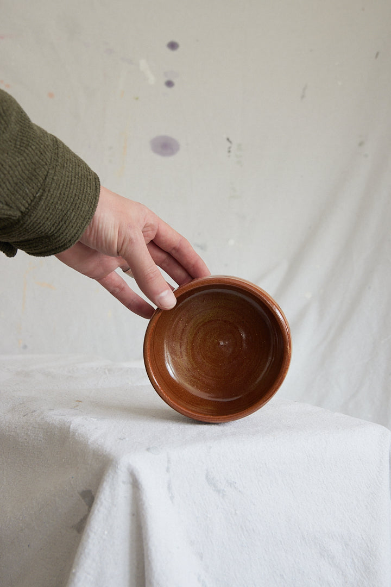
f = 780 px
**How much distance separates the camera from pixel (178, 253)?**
I'd say 87.5 centimeters.

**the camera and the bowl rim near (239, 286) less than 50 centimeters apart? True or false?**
false

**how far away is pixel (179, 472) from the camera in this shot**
I'd estimate 68.0 centimeters.

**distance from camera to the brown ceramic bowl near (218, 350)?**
Looks like 80.2 centimeters.

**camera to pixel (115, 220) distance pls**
I'd estimate 75.5 centimeters.

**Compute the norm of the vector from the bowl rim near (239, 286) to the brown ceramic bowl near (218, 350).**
Best guess: 7.9 centimeters.

